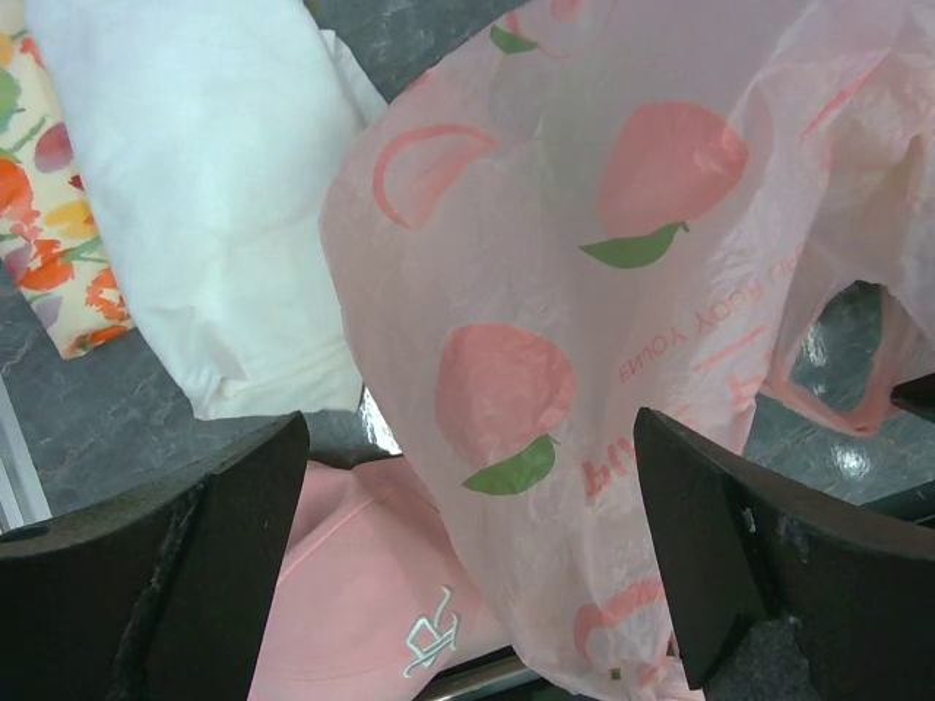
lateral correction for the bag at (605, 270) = Right
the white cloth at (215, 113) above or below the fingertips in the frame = Above
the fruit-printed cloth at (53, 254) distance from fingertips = 32 cm
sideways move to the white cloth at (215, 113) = Left 15 cm
